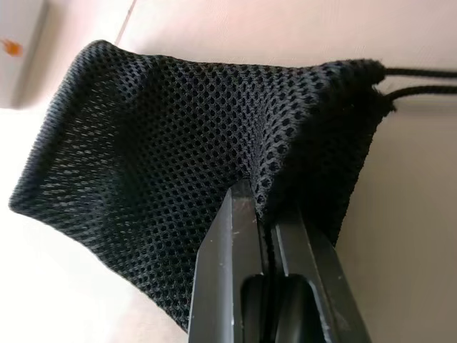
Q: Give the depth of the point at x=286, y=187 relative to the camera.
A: 2.7in
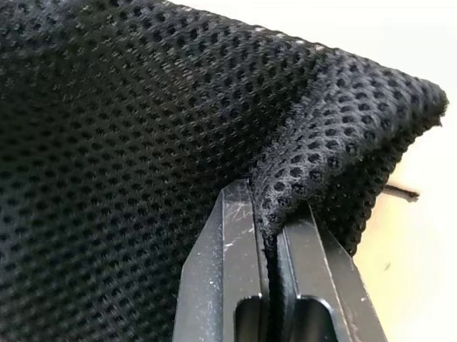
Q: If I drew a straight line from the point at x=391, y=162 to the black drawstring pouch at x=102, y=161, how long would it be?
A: 2.7in
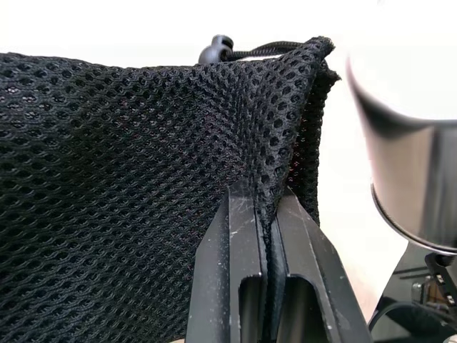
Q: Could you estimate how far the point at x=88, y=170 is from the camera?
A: 3.5in
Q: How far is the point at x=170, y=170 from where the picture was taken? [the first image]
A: 4.7in
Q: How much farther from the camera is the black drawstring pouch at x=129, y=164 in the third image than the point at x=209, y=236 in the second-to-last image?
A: 1.3in
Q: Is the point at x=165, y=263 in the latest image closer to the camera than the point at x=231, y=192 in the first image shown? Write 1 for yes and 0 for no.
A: 0
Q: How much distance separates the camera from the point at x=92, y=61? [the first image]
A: 5.3in
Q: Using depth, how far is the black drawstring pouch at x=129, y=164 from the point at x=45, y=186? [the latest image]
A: 1.0in
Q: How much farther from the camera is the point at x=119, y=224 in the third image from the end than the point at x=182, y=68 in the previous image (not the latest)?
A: 1.5in
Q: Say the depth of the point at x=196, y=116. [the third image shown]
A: 4.1in
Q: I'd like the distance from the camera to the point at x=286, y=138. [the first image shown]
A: 2.7in
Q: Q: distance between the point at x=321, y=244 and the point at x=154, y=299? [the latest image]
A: 2.8in
